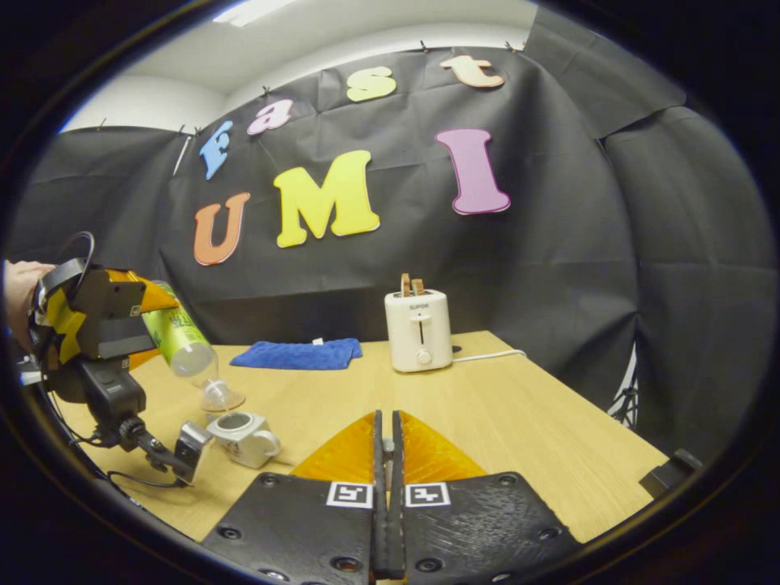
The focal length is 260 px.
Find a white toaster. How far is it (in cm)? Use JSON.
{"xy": [418, 314], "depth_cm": 47.3}
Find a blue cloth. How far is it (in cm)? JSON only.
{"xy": [284, 356], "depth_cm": 61.9}
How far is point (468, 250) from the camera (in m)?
0.651
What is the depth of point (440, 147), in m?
0.620
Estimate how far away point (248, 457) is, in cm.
18.3
